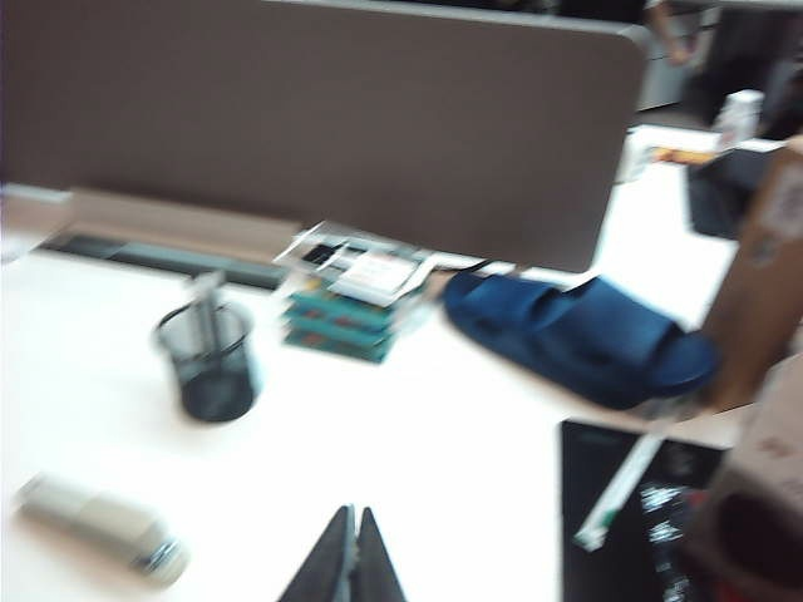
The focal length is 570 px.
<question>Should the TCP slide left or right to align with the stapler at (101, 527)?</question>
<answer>Looks like left.</answer>
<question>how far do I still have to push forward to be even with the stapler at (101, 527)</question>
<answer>Approx. 21.6 centimeters.</answer>
